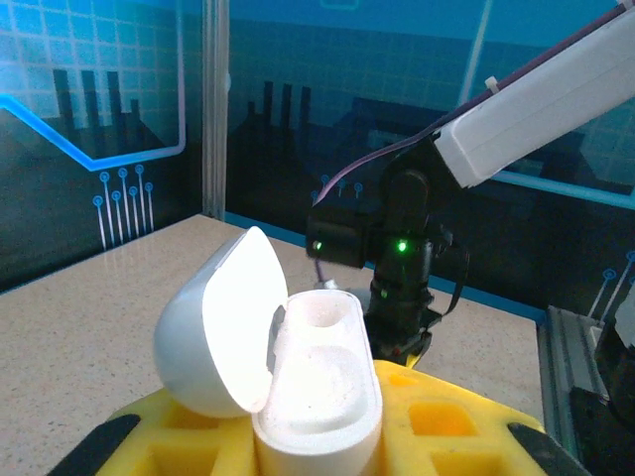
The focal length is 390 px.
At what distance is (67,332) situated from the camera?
1.586 feet

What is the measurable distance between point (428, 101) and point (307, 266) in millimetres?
356

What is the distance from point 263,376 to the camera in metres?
0.065

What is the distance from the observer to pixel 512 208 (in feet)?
2.125

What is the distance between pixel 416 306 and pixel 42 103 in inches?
22.83

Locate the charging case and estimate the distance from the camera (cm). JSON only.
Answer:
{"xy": [309, 398], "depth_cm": 6.5}

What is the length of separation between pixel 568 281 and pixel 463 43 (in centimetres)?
42.8

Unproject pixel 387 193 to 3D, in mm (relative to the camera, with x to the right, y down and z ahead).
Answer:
(62, -39, 343)

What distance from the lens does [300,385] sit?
0.068 meters

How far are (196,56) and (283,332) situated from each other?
2.698 feet

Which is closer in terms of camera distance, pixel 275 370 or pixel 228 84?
pixel 275 370

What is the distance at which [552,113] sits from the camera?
0.290 m

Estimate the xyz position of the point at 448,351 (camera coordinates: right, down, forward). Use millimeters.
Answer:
(182, 158, 533)

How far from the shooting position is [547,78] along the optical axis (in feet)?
0.926

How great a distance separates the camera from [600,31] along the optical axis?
0.267 meters

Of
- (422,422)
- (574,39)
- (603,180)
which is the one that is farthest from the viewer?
(603,180)

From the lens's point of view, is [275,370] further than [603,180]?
No

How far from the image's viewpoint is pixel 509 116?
300 millimetres
